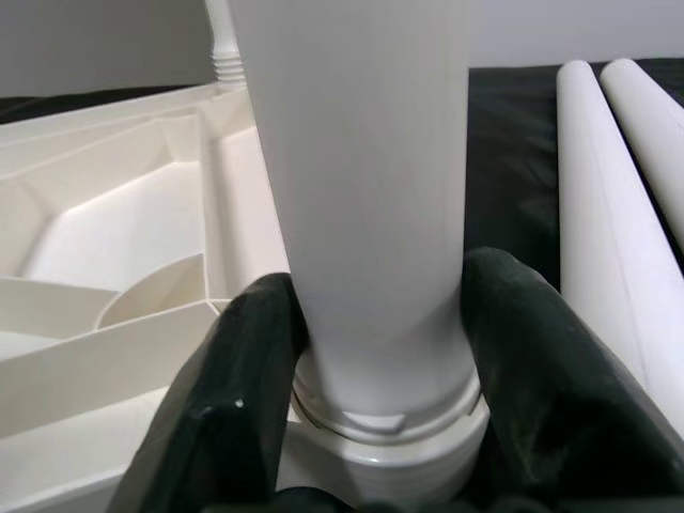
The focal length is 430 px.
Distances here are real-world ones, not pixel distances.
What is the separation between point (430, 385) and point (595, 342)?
35 mm

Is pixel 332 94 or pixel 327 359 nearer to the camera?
pixel 332 94

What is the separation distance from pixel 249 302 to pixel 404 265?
0.091 ft

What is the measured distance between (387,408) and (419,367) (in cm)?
1.2

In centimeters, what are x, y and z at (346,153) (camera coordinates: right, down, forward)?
(0.1, -1.5, 6.5)

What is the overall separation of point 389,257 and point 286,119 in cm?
2.8

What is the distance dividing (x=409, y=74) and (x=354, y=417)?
6.7 centimetres

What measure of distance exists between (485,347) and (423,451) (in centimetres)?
3.0

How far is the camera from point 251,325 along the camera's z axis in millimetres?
71

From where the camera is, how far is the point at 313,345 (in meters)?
0.09

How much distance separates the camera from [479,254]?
84 millimetres

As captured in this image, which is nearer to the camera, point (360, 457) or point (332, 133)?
point (332, 133)

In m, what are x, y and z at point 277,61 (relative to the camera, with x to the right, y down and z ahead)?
(-0.009, -0.027, 0.062)

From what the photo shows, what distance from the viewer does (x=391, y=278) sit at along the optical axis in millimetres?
75

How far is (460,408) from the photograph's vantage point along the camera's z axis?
9.3 cm

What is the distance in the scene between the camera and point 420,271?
0.247 ft

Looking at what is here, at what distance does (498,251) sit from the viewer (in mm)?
85

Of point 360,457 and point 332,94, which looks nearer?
point 332,94

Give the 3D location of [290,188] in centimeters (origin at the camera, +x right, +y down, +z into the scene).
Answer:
(-0.9, -1.0, 7.2)

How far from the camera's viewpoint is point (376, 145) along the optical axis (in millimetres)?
65

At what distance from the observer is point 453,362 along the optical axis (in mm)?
88
